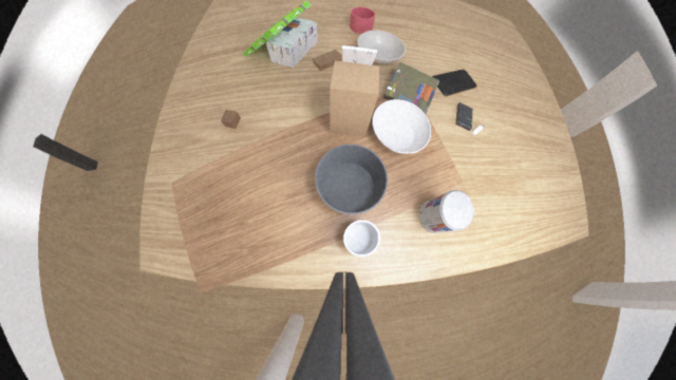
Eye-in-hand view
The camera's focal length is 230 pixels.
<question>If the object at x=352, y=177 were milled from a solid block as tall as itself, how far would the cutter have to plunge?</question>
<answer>7 cm</answer>
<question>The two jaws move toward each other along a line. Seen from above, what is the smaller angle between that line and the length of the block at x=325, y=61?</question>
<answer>33 deg</answer>
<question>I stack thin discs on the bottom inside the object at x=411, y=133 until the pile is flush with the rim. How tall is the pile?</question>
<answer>4 cm</answer>
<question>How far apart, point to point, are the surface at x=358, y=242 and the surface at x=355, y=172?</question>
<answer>15 cm</answer>
